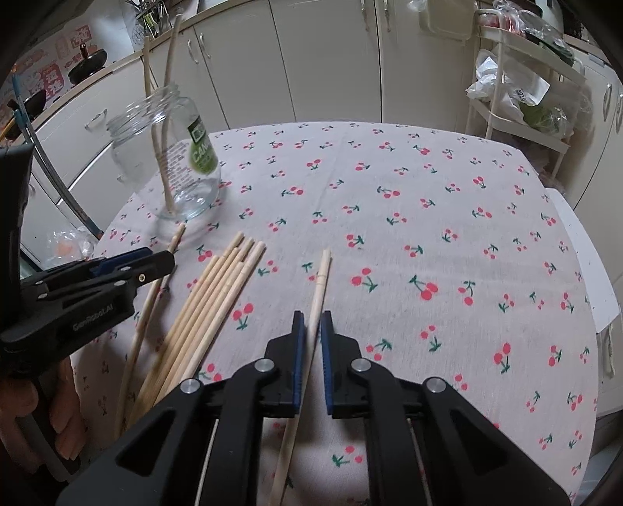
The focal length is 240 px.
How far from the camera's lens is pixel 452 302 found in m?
0.122

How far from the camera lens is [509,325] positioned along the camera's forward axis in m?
0.104

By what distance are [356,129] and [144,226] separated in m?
0.258

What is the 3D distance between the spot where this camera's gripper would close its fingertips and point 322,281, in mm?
28

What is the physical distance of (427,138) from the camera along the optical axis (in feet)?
0.702

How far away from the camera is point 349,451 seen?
0.087 m

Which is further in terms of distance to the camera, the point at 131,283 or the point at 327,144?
the point at 327,144

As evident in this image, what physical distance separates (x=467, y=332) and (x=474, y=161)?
6.93 inches

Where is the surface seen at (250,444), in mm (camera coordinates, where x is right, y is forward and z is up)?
(-15, 44, -45)

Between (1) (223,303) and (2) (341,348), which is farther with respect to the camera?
(1) (223,303)

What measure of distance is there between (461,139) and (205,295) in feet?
0.963

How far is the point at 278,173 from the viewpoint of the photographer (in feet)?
0.704

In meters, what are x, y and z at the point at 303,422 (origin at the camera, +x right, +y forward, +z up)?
(-0.005, 0.100, -0.081)

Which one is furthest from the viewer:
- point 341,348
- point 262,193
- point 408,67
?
point 408,67

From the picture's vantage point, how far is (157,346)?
13.2 cm

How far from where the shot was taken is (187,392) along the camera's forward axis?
5.9cm

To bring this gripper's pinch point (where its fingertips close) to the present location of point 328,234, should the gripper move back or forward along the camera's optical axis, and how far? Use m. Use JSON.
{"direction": "forward", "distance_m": 0.035}

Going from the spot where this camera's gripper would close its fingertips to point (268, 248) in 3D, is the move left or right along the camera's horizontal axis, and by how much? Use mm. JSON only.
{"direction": "left", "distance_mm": 32}

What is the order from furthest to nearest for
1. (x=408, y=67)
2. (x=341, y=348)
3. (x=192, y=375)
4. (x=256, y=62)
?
(x=256, y=62), (x=408, y=67), (x=192, y=375), (x=341, y=348)

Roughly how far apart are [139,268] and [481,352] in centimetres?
21.3

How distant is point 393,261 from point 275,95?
1.017m

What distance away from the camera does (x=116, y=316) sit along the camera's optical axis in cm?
8.3

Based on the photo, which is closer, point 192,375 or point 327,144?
point 192,375

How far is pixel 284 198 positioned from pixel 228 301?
96mm

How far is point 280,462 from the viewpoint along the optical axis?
87 millimetres

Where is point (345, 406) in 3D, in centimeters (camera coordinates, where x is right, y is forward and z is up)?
(1.0, 6.4, -4.5)

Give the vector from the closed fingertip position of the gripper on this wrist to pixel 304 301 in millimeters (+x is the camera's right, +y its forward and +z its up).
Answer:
(-6, 9, 12)
